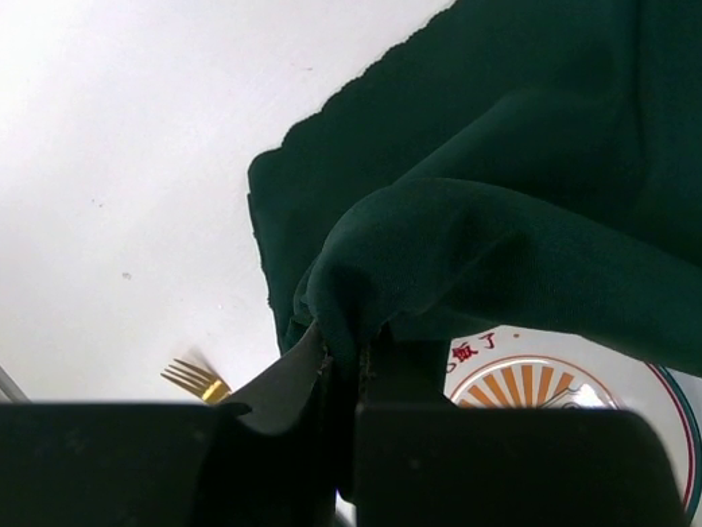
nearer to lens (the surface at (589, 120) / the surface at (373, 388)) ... The surface at (373, 388).
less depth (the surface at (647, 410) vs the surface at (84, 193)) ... The surface at (647, 410).
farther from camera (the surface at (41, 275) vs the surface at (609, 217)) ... The surface at (41, 275).
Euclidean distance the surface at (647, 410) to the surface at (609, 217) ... 14.2 cm.
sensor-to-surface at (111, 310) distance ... 43.1 cm.
